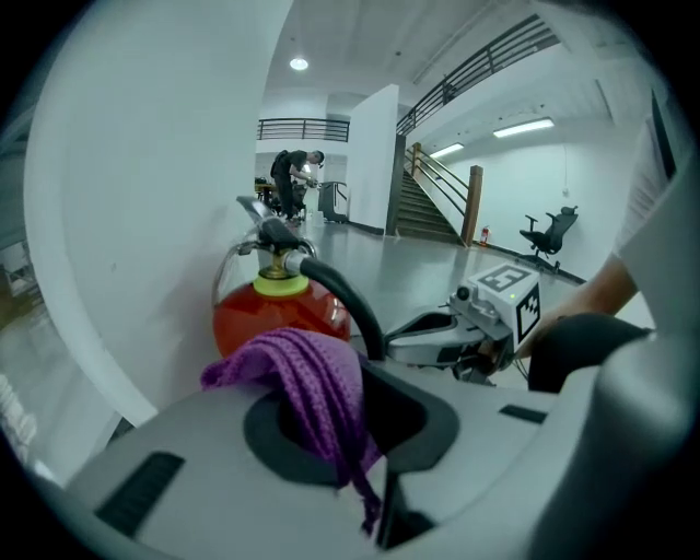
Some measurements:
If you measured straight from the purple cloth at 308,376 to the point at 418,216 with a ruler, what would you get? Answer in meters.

2.693

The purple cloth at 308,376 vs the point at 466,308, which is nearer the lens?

purple cloth at 308,376

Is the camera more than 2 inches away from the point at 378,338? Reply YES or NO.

YES

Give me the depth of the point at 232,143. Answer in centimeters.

13.1

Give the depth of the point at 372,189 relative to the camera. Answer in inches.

85.9

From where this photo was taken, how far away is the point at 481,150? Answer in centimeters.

234.1

